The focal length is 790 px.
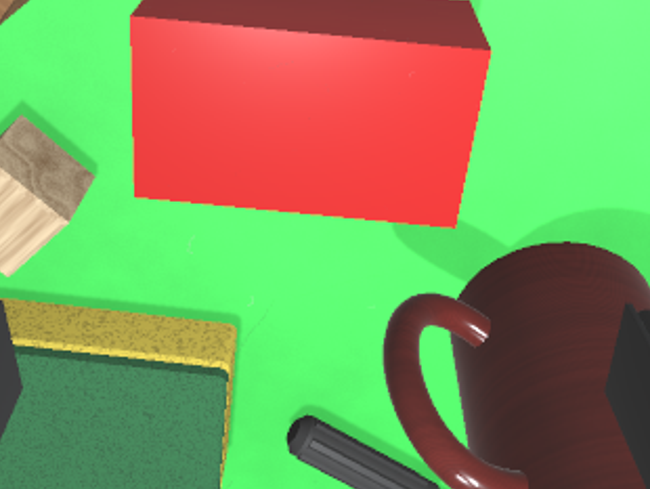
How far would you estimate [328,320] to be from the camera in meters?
0.287

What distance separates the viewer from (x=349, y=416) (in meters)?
0.314

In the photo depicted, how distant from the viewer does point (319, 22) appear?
0.632 ft

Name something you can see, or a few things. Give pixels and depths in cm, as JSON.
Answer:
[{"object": "block", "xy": [305, 97], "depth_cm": 19.5}, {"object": "sponge", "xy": [114, 406], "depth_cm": 27.3}, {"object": "screwdriver", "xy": [372, 473], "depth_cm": 30.9}, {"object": "mug", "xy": [550, 454], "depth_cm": 20.3}]

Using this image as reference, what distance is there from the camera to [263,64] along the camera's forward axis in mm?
190

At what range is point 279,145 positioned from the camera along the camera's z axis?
0.203 m

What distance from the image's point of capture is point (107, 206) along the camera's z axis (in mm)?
263

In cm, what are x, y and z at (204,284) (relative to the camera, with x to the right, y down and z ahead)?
(-4.2, 1.3, 28.0)

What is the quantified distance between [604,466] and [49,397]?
176 millimetres

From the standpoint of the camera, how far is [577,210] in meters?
0.259

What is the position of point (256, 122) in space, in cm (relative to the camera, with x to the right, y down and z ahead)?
(-1.7, -3.1, 19.9)

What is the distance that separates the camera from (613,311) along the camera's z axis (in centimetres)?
23.7
